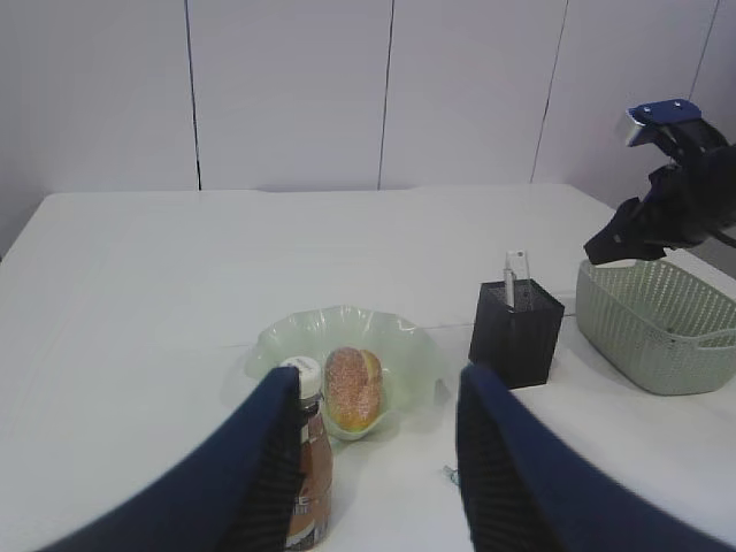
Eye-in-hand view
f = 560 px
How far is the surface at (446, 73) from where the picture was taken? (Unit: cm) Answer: About 124.4 centimeters from the camera.
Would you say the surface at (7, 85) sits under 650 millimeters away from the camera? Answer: no
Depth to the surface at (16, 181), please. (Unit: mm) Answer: Around 1133 millimeters.
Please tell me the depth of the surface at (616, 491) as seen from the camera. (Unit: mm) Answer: I'd estimate 74 millimeters.
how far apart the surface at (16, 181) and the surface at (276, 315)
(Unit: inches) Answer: It's about 27.6 inches.
